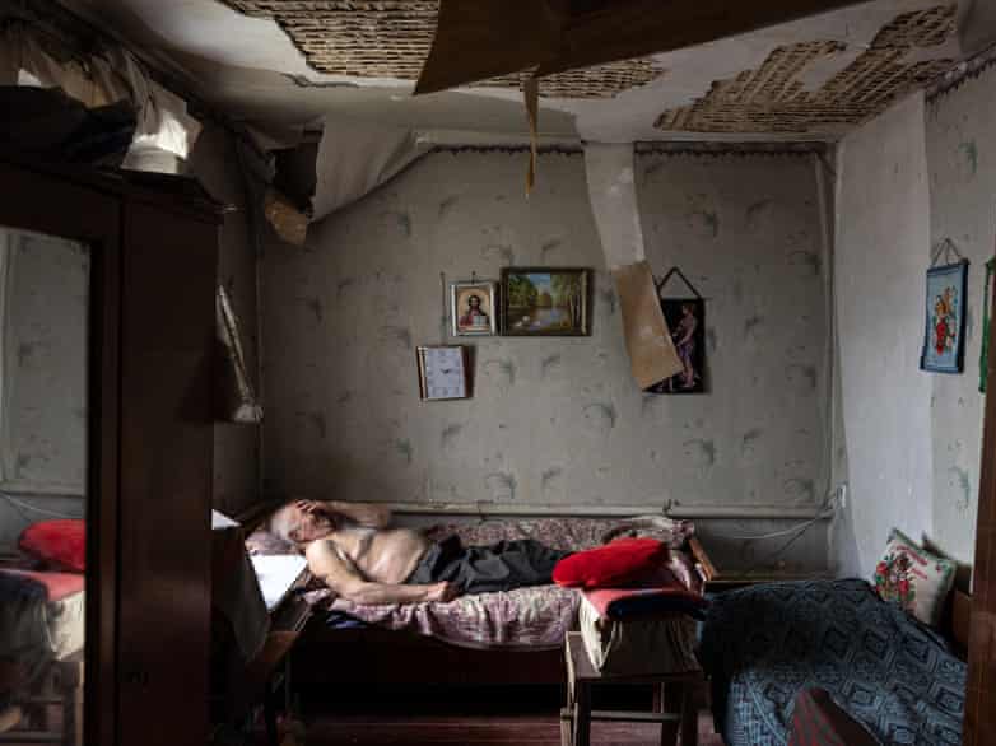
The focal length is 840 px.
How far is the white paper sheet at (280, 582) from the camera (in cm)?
336.1
